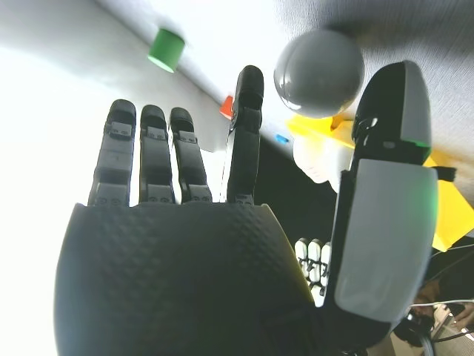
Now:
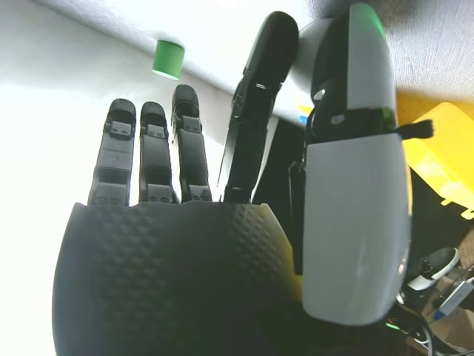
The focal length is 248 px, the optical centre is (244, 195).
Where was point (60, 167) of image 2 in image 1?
[18, 135]
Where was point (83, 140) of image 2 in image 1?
[52, 110]
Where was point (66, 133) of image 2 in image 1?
[34, 99]
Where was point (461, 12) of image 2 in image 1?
[455, 71]
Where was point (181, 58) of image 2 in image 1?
[181, 51]
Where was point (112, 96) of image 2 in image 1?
[95, 72]
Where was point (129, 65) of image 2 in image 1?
[121, 45]
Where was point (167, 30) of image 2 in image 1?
[174, 20]
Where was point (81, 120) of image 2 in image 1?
[55, 89]
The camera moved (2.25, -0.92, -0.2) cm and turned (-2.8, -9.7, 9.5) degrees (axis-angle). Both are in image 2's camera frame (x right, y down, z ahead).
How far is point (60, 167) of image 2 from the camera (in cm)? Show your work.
Match in image 1: (18, 135)
Lens distortion: too large to triangulate
Depth by eye ≈ 36.4 cm
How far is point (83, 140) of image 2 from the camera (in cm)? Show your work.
Match in image 1: (52, 110)
Lens distortion: too large to triangulate
Depth by eye ≈ 37.3 cm
